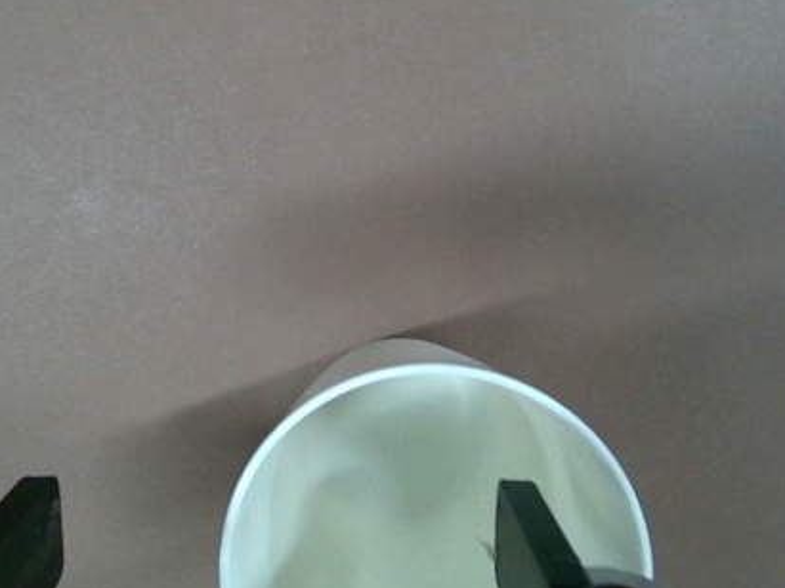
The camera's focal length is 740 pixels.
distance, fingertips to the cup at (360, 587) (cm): 3
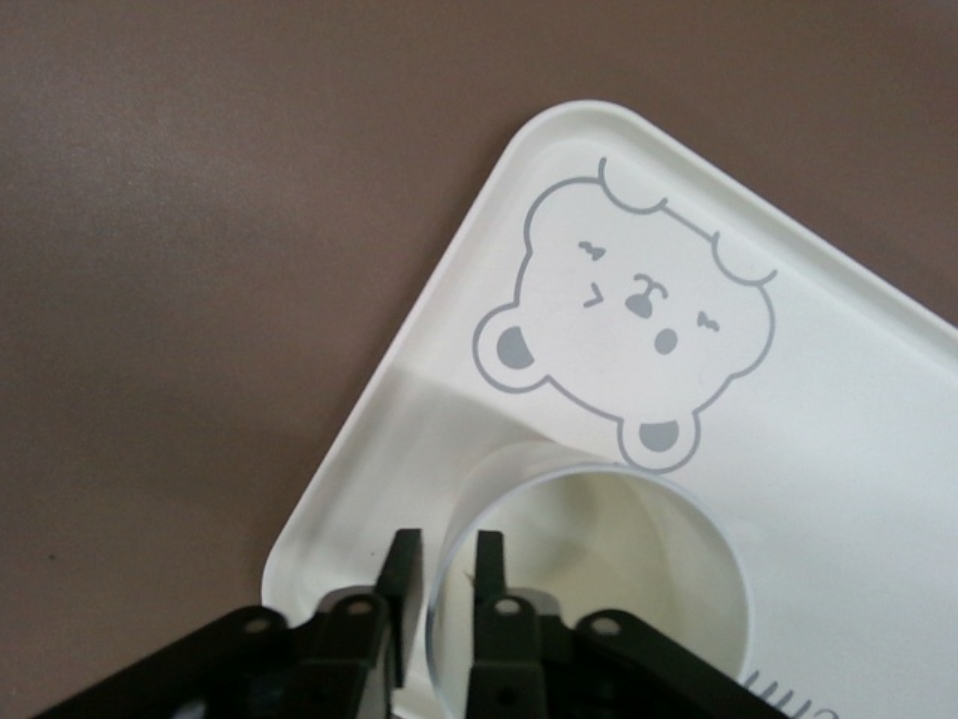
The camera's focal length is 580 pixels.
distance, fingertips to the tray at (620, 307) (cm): 11
